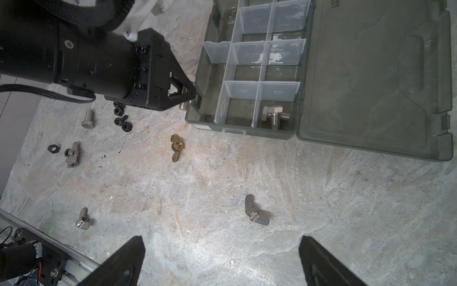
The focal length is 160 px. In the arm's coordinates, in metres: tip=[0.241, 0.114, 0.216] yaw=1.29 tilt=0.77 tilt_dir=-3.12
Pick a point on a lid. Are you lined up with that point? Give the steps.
Lid: pixel (378, 100)
Spot straight below the gripper: (251, 214)
Gap right in the picture ≈ 0.218 m
Gap up in the picture ≈ 0.168 m
Picture right, in the arm's axes = (cos(yaw), sin(yaw)) = (cos(1.29), sin(1.29)) = (0.277, 0.961)
Picture up, in the arm's axes = (-sin(yaw), cos(yaw)) = (-0.961, 0.277)
Move = gap right · picture right + gap up · picture up = 0.218 · (0.277, 0.961) + 0.168 · (-0.961, 0.277) = (-0.101, 0.256) m
New position = tip + move = (0.241, 0.114) + (-0.101, 0.256) = (0.140, 0.370) m
Distance to move = √((-0.101)² + 0.256²) = 0.275 m
Lined up (within 0.02 m)? 0.275 ≥ 0.02, so no
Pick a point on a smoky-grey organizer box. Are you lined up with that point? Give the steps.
Smoky-grey organizer box: pixel (351, 62)
Spot straight below the gripper: (251, 214)
Gap right in the picture ≈ 0.192 m
Gap up in the picture ≈ 0.243 m
Picture right, in the arm's axes = (cos(yaw), sin(yaw)) = (cos(1.29), sin(1.29)) = (0.277, 0.961)
Picture up, in the arm's axes = (-sin(yaw), cos(yaw)) = (-0.961, 0.277)
Move = gap right · picture right + gap up · picture up = 0.192 · (0.277, 0.961) + 0.243 · (-0.961, 0.277) = (-0.180, 0.252) m
New position = tip + move = (0.241, 0.114) + (-0.180, 0.252) = (0.061, 0.366) m
Distance to move = √((-0.180)² + 0.252²) = 0.310 m
Lined up (within 0.02 m)? 0.310 ≥ 0.02, so no
